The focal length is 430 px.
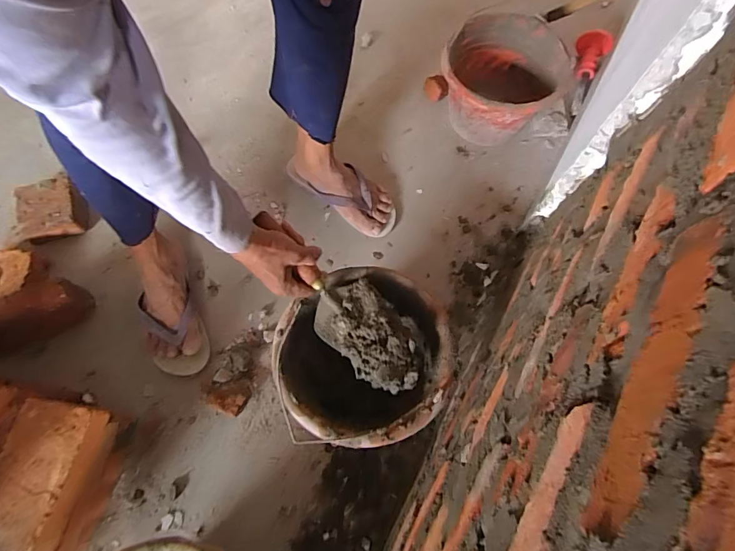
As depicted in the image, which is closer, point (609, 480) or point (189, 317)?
point (609, 480)

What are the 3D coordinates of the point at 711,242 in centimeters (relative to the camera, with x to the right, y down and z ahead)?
(18.7, -1.8, 23.2)

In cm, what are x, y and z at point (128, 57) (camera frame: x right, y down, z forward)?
(-19.0, -17.3, 33.9)

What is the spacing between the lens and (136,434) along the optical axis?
0.68m

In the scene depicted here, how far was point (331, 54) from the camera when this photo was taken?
598mm

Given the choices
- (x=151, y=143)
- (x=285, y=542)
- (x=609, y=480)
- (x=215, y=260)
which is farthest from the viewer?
(x=215, y=260)

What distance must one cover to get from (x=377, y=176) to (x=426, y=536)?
65.4 cm

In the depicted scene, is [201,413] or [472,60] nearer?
[201,413]

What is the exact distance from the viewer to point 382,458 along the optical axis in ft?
2.29

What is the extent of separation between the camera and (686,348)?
0.21m

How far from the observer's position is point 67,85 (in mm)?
296

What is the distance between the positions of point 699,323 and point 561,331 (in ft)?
0.64

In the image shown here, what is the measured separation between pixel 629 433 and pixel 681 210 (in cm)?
17.9

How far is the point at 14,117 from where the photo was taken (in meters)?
0.93

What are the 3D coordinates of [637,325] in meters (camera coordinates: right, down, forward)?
(0.179, 0.033, 0.282)

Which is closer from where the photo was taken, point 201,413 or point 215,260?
point 201,413

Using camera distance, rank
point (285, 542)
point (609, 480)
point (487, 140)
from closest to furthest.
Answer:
point (609, 480) → point (285, 542) → point (487, 140)

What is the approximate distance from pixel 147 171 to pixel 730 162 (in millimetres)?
436

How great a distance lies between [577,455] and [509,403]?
193mm

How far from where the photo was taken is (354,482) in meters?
0.68

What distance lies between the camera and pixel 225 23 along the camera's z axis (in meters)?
1.03

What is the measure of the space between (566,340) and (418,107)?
0.73 m

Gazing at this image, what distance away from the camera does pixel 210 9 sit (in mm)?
1029
